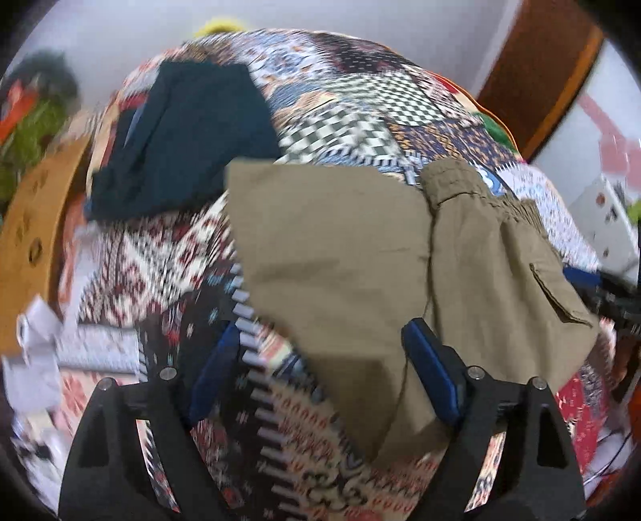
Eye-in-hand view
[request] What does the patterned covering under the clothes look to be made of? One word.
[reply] Fabric
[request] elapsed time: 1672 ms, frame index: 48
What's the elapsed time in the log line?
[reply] The elapsed time is 1672 ms.
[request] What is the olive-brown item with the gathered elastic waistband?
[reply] It looks like a pair of pants, partly folded.
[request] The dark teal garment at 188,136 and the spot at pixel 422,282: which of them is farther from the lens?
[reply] The dark teal garment at 188,136
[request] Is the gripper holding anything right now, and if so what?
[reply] Nothing clearly gripped
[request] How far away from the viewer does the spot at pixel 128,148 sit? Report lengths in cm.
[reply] 22.7cm
